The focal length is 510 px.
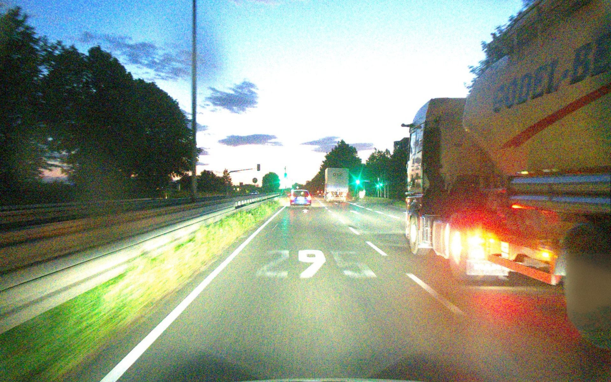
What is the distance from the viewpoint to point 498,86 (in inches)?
293

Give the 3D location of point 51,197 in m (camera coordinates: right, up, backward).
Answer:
(-19.92, -0.70, -39.48)

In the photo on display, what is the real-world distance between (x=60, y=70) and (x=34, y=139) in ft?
16.3

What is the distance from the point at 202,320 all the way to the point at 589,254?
4.28 metres

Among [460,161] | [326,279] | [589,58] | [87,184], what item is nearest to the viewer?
[589,58]

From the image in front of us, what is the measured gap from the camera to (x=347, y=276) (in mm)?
9333

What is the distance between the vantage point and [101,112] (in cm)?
4341

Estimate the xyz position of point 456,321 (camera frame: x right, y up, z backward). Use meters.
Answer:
(1.75, -1.53, -6.18)

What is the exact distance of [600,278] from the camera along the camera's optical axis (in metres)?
4.79

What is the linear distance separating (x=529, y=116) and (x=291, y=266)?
18.3 ft

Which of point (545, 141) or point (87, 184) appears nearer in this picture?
point (545, 141)

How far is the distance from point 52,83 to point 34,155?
22.7 feet

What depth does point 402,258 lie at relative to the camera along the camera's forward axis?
11.7 metres

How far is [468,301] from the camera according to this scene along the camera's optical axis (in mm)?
7142

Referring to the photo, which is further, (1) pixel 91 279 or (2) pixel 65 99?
(2) pixel 65 99

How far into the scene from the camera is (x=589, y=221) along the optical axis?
5.47m

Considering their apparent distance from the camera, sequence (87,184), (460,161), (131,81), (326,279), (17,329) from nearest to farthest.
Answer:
(17,329), (326,279), (460,161), (87,184), (131,81)

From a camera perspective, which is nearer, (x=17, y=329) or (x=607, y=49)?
(x=17, y=329)

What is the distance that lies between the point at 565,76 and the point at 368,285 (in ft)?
14.2

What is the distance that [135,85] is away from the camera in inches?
1813

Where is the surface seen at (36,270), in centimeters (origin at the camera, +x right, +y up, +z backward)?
(-236, -67, -442)

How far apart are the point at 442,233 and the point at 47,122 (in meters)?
35.3

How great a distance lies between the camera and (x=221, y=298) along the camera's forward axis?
723cm
